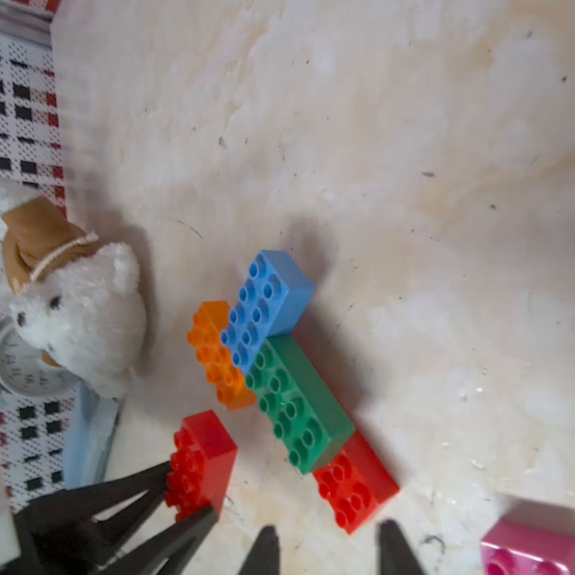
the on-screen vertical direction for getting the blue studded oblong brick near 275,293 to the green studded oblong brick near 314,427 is down
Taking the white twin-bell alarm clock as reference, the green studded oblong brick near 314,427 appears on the right side in the photo.
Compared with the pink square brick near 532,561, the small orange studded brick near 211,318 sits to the left in the photo.
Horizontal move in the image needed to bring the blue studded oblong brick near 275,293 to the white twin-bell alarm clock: left.
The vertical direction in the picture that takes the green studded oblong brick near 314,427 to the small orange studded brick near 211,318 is up.
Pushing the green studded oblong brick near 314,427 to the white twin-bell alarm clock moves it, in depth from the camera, farther
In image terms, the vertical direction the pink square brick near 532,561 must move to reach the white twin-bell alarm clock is up.
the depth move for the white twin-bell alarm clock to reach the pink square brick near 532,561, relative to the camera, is closer
